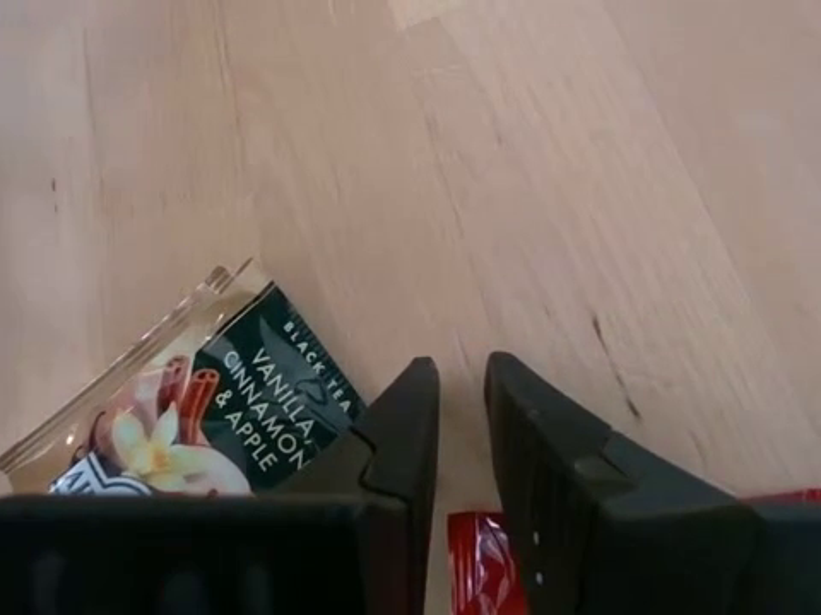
Operator: I need to know whether the red sachet near column 483, row 564 is less than 2 cm from the hand's fingertips.
Robot: nope
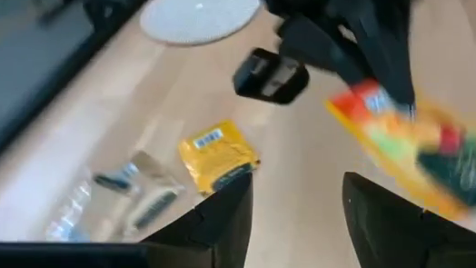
Operator: I need to know whether the yellow sachet near column 216, row 158 is less than 10 cm from the hand's fingertips.
Robot: nope
